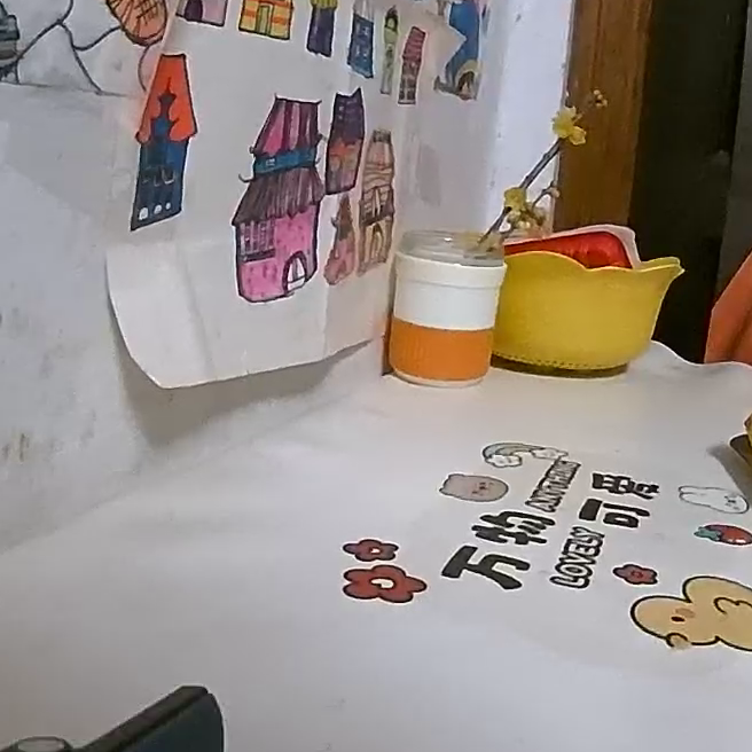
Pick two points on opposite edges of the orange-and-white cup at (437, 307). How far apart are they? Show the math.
Real span ≈ 7.6 cm
Edges: (392, 303), (495, 313)
Apparent span = √((495 - 392)² + (313 - 303)²) = 103 px
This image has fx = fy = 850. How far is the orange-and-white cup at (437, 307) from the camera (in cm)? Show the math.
Depth = focal length · real span / apparent span = 850 · 7.6 / 103 = 62.7 cm
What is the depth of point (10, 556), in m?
0.279
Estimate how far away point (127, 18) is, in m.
0.289
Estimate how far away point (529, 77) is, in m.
0.811
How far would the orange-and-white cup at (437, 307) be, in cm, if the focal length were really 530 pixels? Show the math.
Depth = focal length · real span / apparent span = 530 · 7.6 / 103 = 39.1 cm
